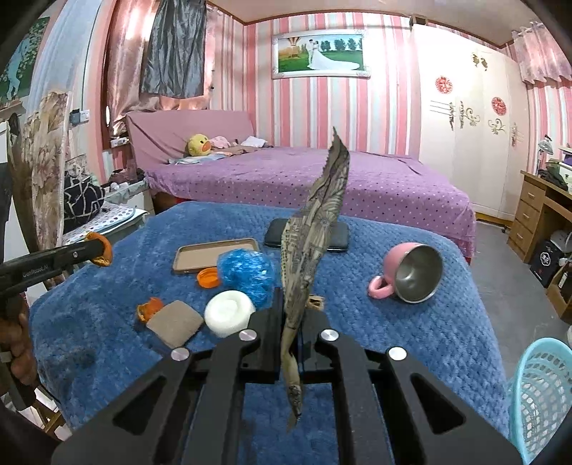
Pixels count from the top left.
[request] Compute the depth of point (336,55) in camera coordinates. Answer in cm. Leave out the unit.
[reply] 209.8
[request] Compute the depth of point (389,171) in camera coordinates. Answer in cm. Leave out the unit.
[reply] 115.0
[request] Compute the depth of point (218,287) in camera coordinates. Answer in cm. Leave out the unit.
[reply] 30.1
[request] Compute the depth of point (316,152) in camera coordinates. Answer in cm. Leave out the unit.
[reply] 202.6
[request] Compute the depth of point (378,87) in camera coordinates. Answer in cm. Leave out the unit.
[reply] 213.5
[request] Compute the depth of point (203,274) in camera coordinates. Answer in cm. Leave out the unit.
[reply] 31.7
